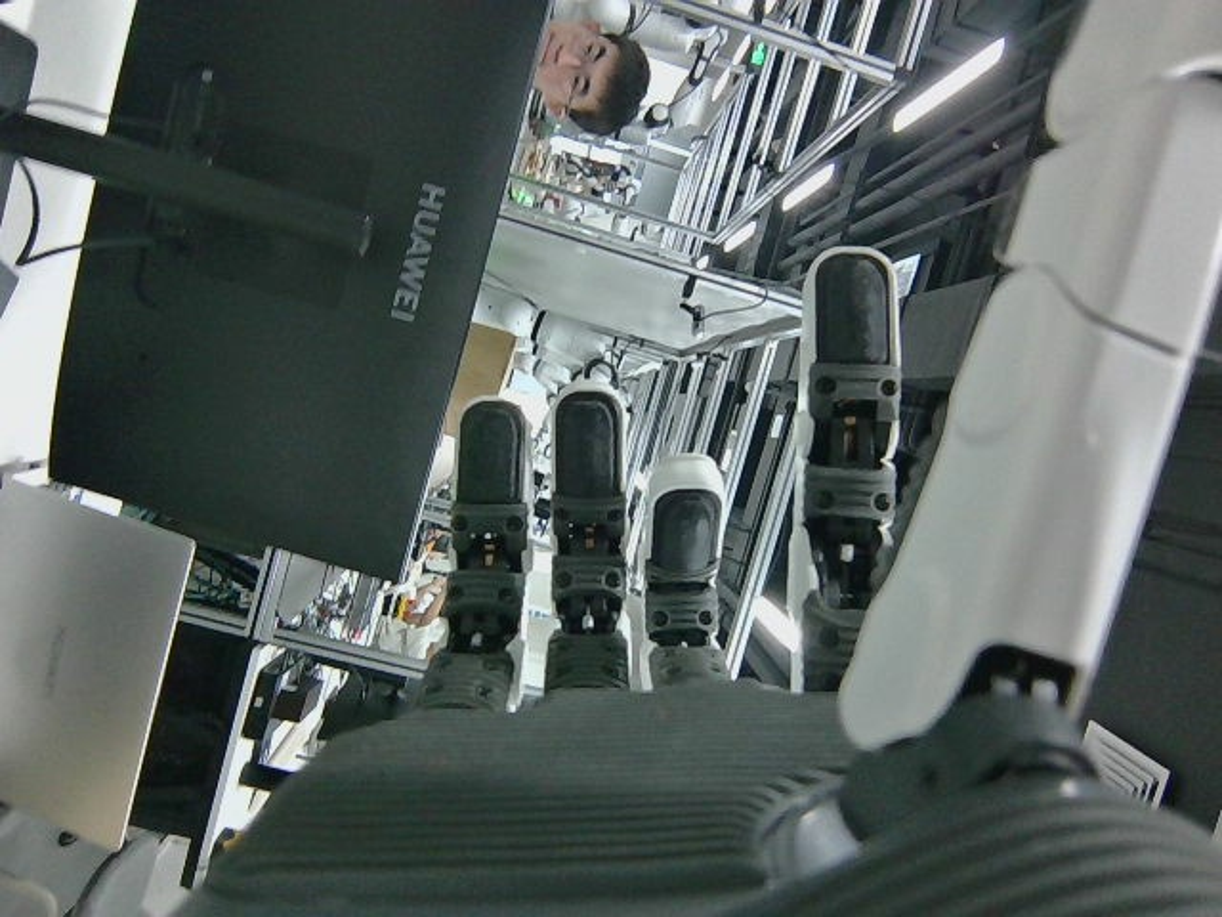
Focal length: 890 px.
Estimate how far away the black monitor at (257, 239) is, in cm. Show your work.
Actual size ≈ 32.3 cm
Edges: (93, 200), (476, 292)
Size in the image = √((476 - 93)² + (292 - 200)²) = 394 px
Distance = focal length × actual size / size in the image = 890 × 32.3 / 394 = 73.0 cm
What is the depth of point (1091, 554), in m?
0.081
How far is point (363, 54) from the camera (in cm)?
69.2
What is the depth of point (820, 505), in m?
0.179
